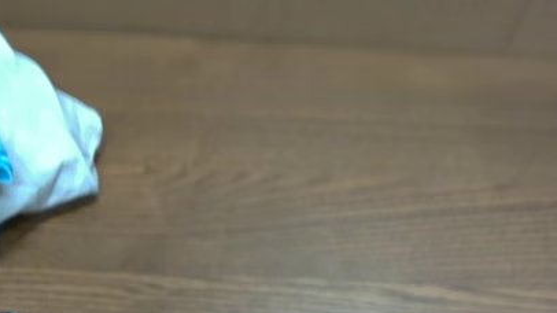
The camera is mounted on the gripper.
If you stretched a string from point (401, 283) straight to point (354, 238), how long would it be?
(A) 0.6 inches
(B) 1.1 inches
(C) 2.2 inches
C
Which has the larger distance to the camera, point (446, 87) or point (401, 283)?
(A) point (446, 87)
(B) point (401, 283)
A
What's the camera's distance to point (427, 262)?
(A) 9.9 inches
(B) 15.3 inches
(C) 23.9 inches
B
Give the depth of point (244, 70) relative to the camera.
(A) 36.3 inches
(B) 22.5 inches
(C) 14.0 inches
B
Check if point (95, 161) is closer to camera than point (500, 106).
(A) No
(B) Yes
B
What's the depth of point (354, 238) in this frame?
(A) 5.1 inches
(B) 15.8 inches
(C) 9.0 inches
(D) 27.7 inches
B
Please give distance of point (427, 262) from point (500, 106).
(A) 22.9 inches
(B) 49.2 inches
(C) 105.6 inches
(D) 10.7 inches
D
